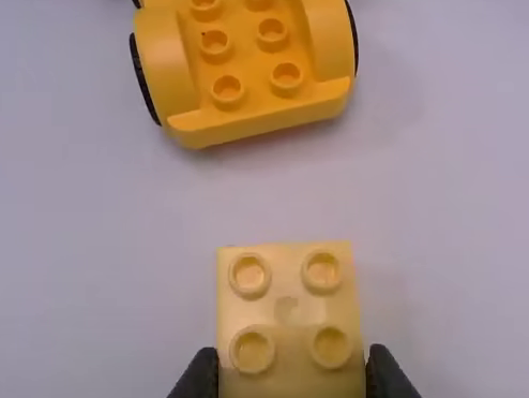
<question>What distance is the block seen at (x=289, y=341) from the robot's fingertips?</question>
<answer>~10 mm</answer>
